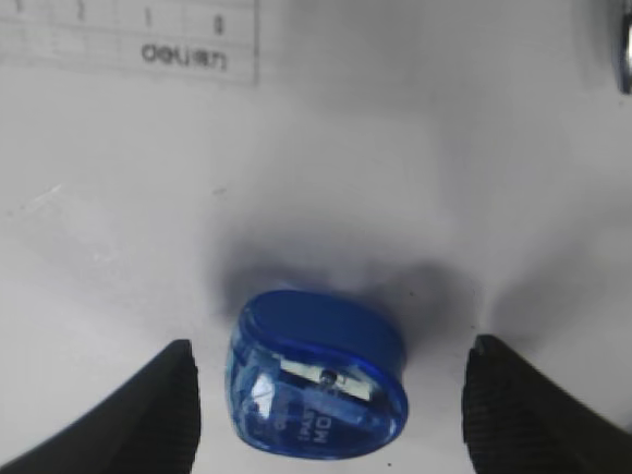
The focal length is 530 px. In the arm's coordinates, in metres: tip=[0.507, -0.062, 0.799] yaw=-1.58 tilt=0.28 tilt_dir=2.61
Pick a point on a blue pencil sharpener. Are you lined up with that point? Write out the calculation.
Blue pencil sharpener: pixel (314, 377)
Spot straight below the gripper: (328, 352)
Error right in the image: about -0.002 m
Error up in the image: about 0.003 m
Image right, in the arm's axes = (cos(yaw), sin(yaw)) = (cos(-1.58), sin(-1.58)) = (-0.009, -1.000)
Image up, in the arm's axes = (-sin(yaw), cos(yaw)) = (1.000, -0.009)
Move = error right * image right + error up * image up = -0.002 * (-0.009, -1.000) + 0.003 * (1.000, -0.009) = (0.003, 0.002) m
Goal = tip + move = (0.507, -0.062) + (0.003, 0.002) = (0.510, -0.060) m
Distance to move = sqrt(0.003^2 + 0.002^2) = 0.004 m
Lined up (within 0.02 m)? 0.004 < 0.02, so yes
